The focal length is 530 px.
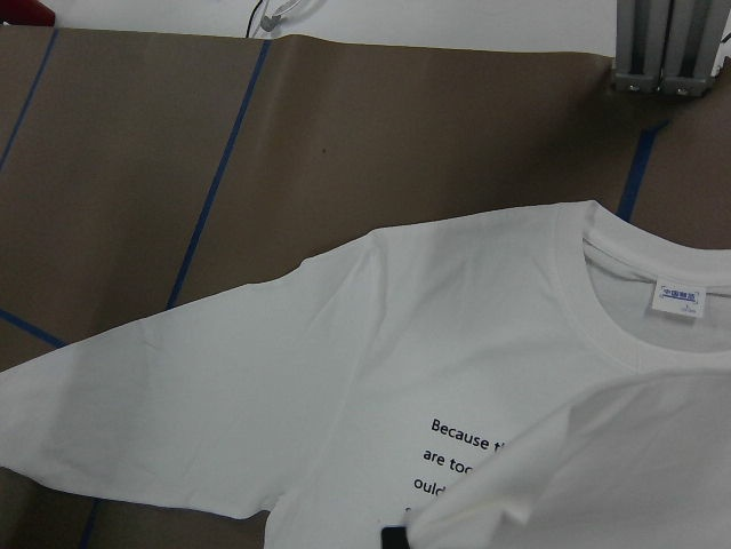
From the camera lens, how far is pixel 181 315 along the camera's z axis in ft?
1.793

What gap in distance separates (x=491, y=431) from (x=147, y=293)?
38.9cm

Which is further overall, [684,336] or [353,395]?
[353,395]

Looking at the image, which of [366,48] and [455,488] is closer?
[455,488]

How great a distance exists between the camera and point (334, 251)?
0.490 m

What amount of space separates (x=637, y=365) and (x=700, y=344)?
0.137 ft

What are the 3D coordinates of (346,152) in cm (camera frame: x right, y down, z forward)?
(-2.0, -11.6, 51.0)

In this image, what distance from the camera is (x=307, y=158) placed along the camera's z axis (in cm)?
52.8

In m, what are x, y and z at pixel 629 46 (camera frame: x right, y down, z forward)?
(0.181, -0.156, 0.363)

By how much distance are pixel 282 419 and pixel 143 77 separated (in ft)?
1.542

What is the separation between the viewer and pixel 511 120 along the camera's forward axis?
17.63 inches

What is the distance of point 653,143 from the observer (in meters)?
0.397

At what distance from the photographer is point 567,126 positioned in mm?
427

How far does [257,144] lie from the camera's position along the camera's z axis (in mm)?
559

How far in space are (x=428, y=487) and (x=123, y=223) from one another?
452 millimetres

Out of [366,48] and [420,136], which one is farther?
[366,48]

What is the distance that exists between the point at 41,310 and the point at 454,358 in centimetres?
51.6

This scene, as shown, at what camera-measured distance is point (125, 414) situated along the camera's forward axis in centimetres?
54.5

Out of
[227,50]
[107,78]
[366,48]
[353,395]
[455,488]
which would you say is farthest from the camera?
[107,78]

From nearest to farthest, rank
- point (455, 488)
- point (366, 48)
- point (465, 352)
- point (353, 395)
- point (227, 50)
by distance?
point (455, 488) < point (465, 352) < point (353, 395) < point (366, 48) < point (227, 50)

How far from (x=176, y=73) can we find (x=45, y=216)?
9.99 inches

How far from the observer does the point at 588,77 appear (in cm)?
42.8

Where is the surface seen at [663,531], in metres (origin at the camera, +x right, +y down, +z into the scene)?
(0.141, 0.123, 0.250)
